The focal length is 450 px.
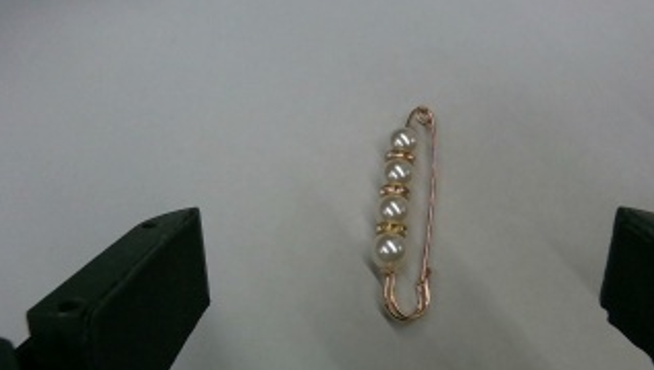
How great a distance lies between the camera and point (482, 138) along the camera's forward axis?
15.8 centimetres

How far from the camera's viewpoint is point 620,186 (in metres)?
0.15

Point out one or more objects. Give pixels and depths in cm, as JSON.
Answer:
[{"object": "rose-gold safety-pin brooch", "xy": [406, 216], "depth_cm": 14.6}]

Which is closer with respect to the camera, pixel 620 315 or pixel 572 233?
pixel 620 315

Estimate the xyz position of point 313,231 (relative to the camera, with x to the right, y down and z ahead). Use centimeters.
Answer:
(-0.4, 1.5, 14.5)

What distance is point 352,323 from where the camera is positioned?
131 millimetres

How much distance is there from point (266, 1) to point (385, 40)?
0.173ft

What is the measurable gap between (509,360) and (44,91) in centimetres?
18.2

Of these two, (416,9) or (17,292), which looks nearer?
(17,292)

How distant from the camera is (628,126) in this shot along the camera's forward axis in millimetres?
160

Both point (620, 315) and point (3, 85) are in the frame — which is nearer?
point (620, 315)

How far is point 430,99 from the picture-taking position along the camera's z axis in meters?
0.17

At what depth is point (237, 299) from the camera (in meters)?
0.14

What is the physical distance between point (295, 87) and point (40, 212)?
9.4 cm

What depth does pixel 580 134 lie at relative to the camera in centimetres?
15.9

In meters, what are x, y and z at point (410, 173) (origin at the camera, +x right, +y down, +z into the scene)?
(0.028, -0.004, 0.145)

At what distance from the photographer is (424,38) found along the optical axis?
18.0 centimetres
